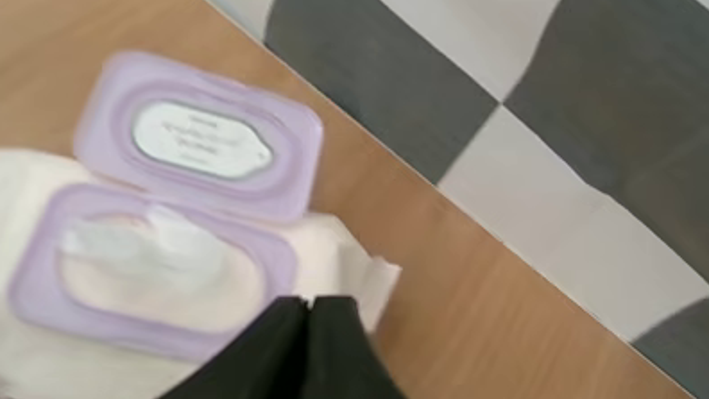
The lid at pixel (179, 131) lies at roughly 34 cm from the camera.
In real life, the lid at pixel (179, 131) is about 11 cm long.
